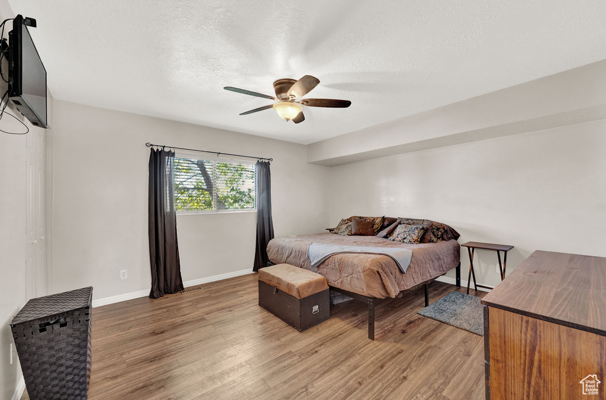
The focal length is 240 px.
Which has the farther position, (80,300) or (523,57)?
(523,57)

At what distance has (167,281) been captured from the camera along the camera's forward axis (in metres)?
3.46

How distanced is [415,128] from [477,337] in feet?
8.50

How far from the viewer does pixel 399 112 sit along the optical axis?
340 centimetres

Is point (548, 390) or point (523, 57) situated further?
point (523, 57)

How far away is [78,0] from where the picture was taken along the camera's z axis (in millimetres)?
1492

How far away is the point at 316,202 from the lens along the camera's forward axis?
5.53 metres

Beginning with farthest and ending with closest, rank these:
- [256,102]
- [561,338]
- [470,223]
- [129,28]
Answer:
[470,223] > [256,102] > [129,28] > [561,338]

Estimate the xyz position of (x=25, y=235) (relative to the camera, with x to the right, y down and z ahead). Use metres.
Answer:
(-2.06, 0.27, 1.80)

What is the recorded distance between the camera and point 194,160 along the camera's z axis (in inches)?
153

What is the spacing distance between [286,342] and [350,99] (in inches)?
107

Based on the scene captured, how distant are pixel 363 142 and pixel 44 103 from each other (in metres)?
3.79

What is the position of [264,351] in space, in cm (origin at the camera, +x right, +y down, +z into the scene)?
(-33, 131, 210)

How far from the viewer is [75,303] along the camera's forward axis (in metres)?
1.69

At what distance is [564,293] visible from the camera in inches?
46.7

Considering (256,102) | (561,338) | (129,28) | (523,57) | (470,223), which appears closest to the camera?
(561,338)

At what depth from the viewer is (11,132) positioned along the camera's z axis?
4.98 feet

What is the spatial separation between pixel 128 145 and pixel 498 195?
5101 millimetres

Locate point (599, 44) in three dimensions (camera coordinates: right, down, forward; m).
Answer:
(2.36, -1.24, 1.93)

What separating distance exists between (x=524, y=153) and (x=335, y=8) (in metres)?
3.12

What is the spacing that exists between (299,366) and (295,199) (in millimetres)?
3473

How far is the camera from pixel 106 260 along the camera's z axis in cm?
313

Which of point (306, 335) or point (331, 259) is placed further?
point (331, 259)
